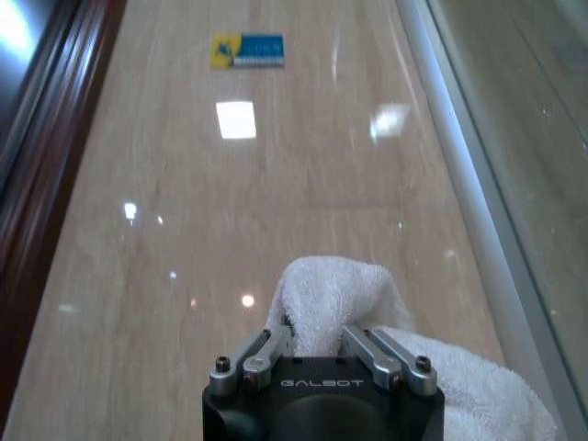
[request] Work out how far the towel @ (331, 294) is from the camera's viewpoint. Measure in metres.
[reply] 0.200 m.
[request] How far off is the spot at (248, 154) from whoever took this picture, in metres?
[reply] 0.422 m.
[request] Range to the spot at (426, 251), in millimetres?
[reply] 377 mm.
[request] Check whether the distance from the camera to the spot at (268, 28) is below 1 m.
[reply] Yes.
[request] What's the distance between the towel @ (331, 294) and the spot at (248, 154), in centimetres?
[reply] 26.4 cm.
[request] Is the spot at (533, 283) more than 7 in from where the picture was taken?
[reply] Yes.
